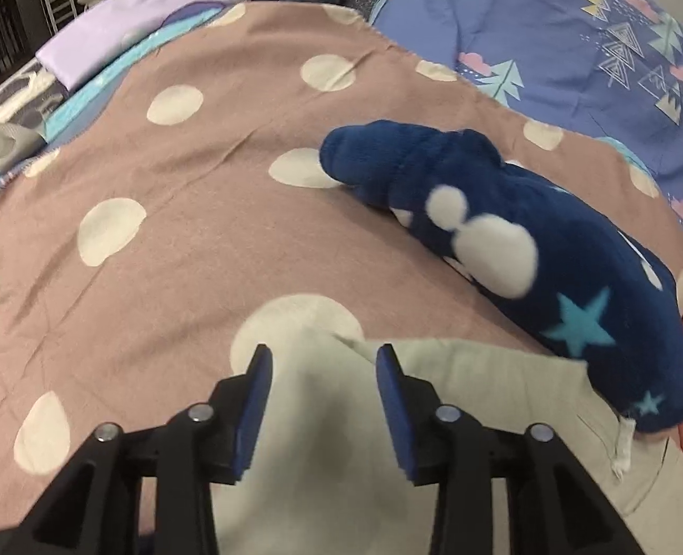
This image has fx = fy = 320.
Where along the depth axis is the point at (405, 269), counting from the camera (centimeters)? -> 22.6 centimeters.
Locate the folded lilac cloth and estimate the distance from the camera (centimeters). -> (111, 36), 31.4 centimeters
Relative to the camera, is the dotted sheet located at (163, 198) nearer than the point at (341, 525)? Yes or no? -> No.
